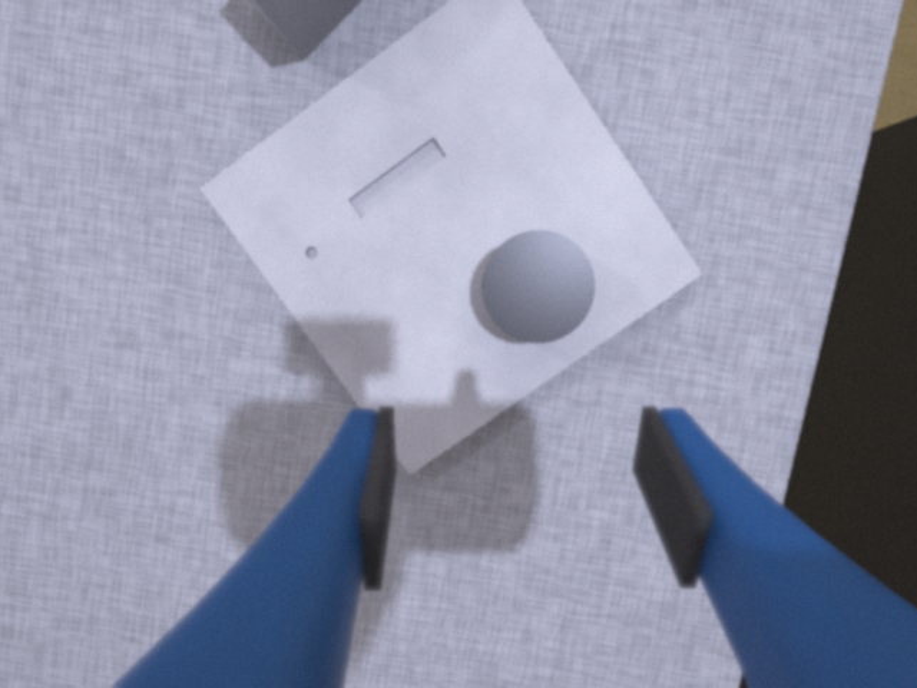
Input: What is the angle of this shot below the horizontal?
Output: 84 degrees
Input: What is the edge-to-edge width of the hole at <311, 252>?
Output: 0.2 in
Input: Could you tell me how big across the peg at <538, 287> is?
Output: 1.8 in
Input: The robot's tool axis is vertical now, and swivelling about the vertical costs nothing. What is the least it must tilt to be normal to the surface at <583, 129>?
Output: 0 degrees
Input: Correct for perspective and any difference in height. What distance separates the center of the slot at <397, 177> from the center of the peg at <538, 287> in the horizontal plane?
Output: 3.0 in
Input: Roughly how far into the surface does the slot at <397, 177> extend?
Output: 0.2 in
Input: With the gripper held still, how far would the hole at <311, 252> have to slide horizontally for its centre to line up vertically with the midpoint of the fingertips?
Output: 3.5 in
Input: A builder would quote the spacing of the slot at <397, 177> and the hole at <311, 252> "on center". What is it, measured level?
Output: 2.0 in
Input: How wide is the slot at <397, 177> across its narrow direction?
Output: 0.4 in
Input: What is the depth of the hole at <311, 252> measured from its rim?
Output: 0.2 in
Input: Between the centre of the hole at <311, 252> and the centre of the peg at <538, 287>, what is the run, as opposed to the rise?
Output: 4.0 in
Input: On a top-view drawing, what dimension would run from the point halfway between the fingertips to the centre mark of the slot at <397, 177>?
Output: 3.2 in
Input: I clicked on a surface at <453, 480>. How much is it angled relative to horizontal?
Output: 0 degrees
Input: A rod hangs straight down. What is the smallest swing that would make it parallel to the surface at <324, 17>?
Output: 0 degrees
